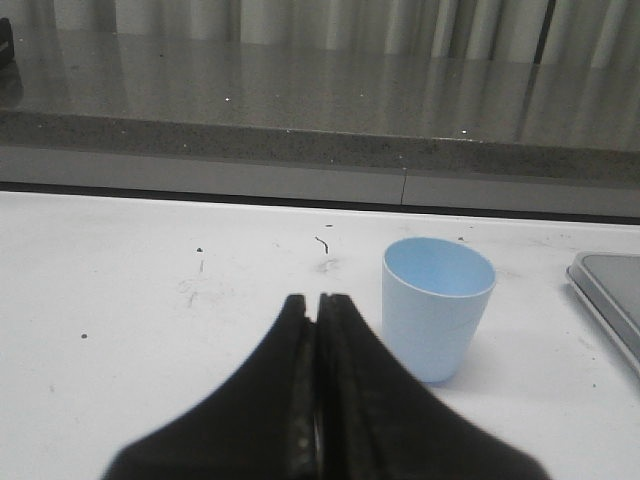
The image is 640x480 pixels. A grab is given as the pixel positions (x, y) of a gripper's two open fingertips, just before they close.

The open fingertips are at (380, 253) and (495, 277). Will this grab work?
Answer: No

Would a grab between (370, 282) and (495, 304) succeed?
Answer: Yes

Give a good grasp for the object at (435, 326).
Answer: [[368, 284], [499, 316]]

